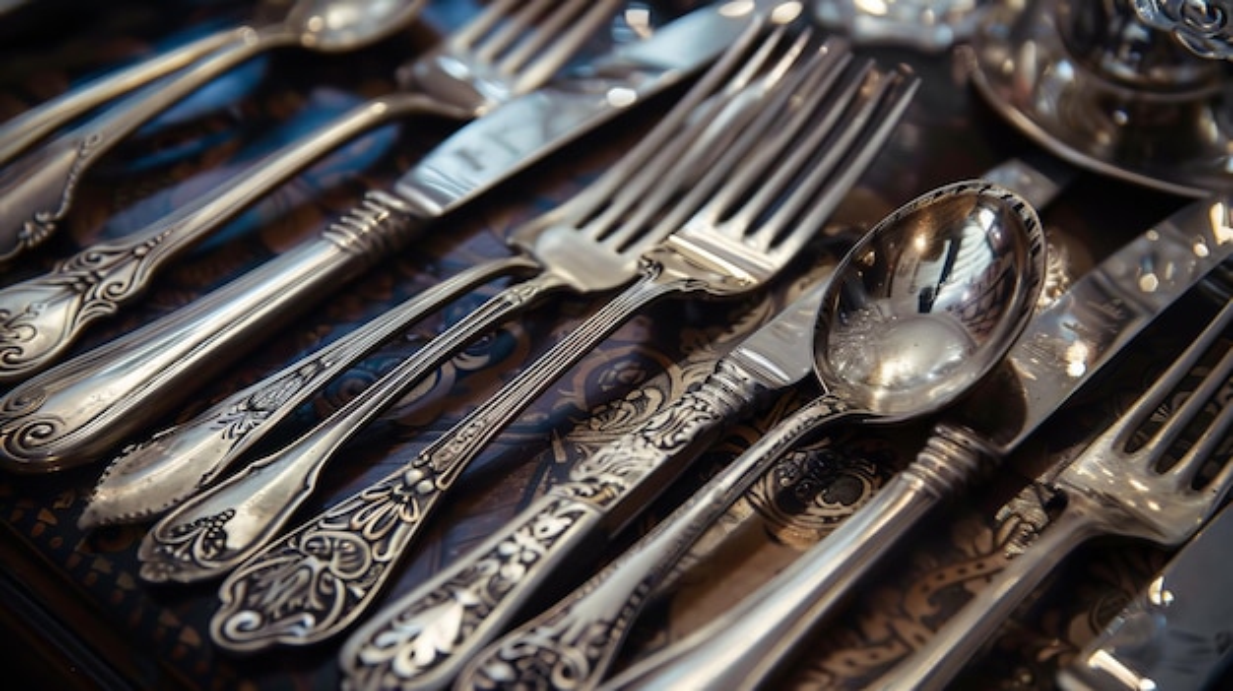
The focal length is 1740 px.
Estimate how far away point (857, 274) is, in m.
0.361
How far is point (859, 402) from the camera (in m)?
0.343
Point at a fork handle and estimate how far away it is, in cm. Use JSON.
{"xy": [389, 510], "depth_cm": 32.5}
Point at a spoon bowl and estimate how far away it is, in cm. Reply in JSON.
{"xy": [930, 300], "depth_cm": 35.6}
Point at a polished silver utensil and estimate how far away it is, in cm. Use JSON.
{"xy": [558, 262], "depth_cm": 37.9}
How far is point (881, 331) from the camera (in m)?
0.354
